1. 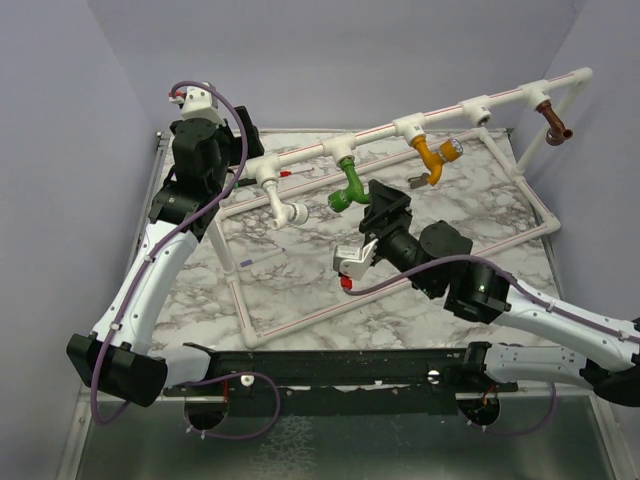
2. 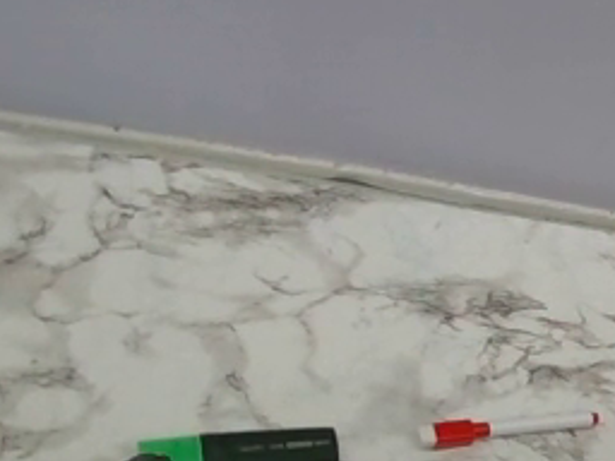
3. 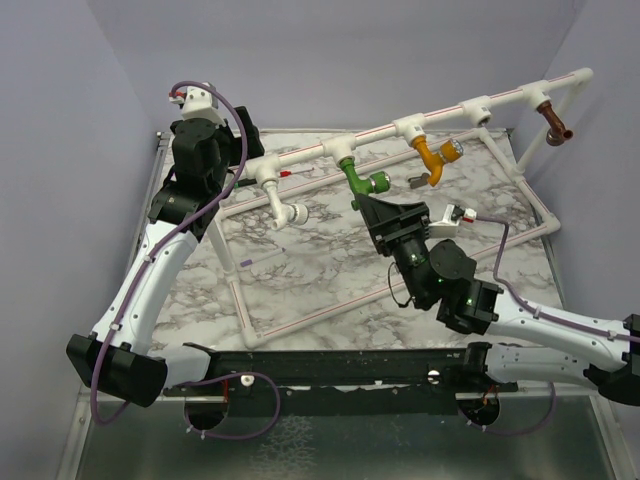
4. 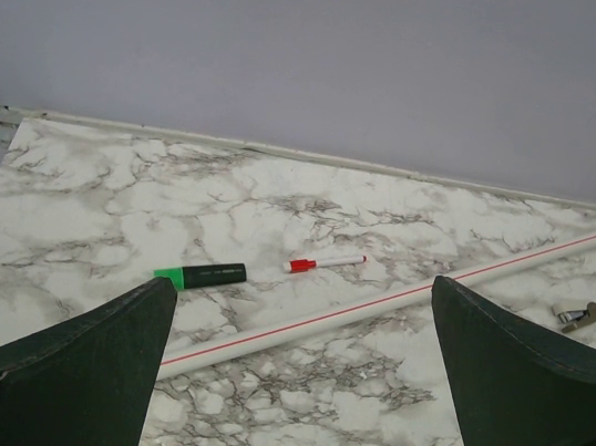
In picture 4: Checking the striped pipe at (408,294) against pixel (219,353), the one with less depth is pixel (219,353).
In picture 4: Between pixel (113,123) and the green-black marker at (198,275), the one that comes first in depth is the green-black marker at (198,275).
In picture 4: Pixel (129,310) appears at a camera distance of 11.9 centimeters.
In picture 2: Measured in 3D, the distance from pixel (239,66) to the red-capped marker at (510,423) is 27.3 centimeters.
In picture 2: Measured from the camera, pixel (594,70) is 56.3 centimeters away.
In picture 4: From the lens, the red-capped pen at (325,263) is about 55.9 centimeters away.
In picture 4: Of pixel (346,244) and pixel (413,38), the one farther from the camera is pixel (346,244).
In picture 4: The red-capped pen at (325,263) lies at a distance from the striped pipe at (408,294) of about 11.2 centimeters.
